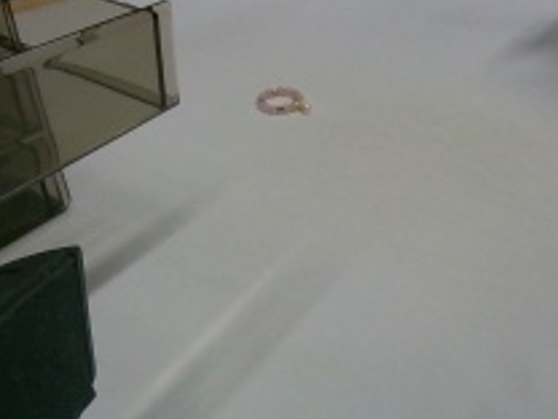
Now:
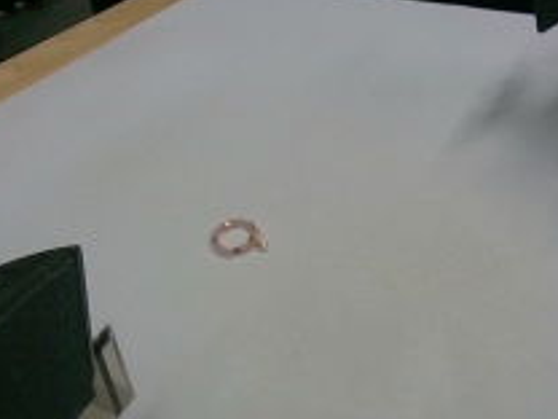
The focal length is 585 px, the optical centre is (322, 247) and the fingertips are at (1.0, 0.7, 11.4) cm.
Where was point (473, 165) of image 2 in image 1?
[512, 74]
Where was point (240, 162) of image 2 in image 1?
[292, 52]
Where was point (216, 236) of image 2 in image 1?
[263, 98]
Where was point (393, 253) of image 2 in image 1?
[427, 127]
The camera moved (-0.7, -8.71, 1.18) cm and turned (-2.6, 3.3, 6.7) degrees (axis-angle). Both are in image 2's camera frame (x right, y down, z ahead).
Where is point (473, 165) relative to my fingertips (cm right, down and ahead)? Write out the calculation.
In image 1: (512, 74)
Lens distortion: small
With the camera's turn undone = (512, 74) rotated by (2.6, -3.3, -6.7) degrees = (455, 29)
Parallax in y = 29 − 165 = -136 px
Pixels from centre = 29 − 247 = -218 px
Depth = (focal length × move down − pixels from centre × move ahead) ÷ parallax = (585 × (-8.71) − (-218) × 1.18) ÷ (-136) = (-5095.35 − (-257.24)) ÷ (-136) = -4838.11 ÷ (-136) = 35.6 cm
Right of the camera = (x − centre x) × depth ÷ focal length = (473 − 322) × 35.6 ÷ 585 = 9.2 cm
Down from the camera = (y − centre y) × depth ÷ focal length = (165 − 247) × 35.6 ÷ 585 = -5.0 cm
From the fingertips = (right, down, depth) − fingertips = (9.2, -5.0, 35.6) − (1.0, 0.7, 11.4) = (8.2, -5.7, 24.2) cm
Between the fingers? no
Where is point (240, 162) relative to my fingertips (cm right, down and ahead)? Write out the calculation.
In image 1: (292, 52)
Lens distortion: small
With the camera's turn undone = (292, 52) rotated by (2.6, -3.3, -6.7) degrees = (233, 28)
Parallax in y = 28 − 162 = -134 px
Pixels from centre = 28 − 247 = -219 px
Depth = (focal length × move down − pixels from centre × move ahead) ÷ parallax = (585 × (-8.71) − (-219) × 1.18) ÷ (-134) = (-5095.35 − (-258.42)) ÷ (-134) = -4836.93 ÷ (-134) = 36.1 cm
Right of the camera = (x − centre x) × depth ÷ focal length = (240 − 322) × 36.1 ÷ 585 = -5.1 cm
Down from the camera = (y − centre y) × depth ÷ focal length = (162 − 247) × 36.1 ÷ 585 = -5.2 cm
From the fingertips = (right, down, depth) − fingertips = (-5.1, -5.2, 36.1) − (1.0, 0.7, 11.4) = (-6.1, -5.9, 24.7) cm
Between the fingers? no
